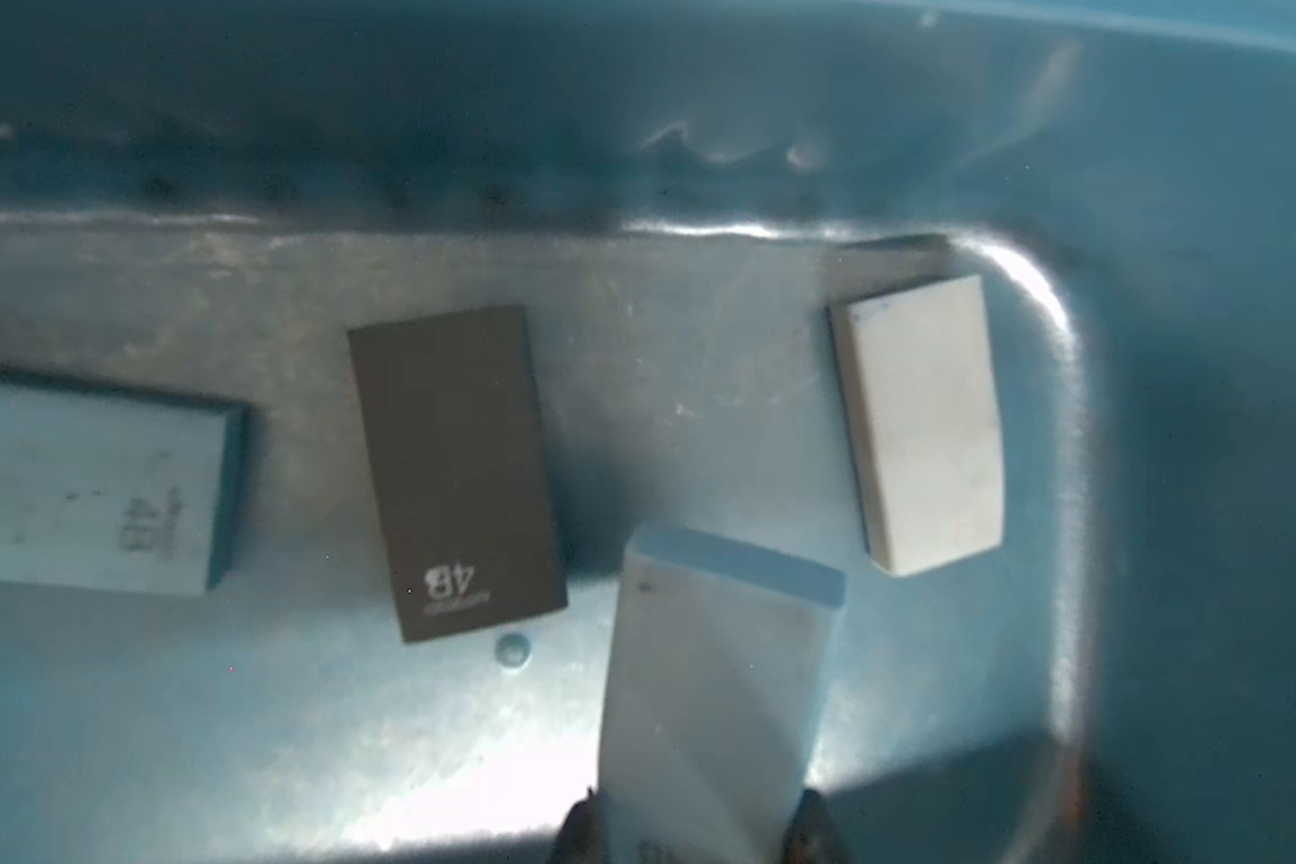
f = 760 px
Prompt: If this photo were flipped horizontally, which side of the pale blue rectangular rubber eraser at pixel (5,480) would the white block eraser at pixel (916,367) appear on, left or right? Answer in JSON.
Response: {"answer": "left"}

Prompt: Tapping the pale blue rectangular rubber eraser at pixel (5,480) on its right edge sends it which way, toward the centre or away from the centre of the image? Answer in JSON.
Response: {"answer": "away from the centre"}

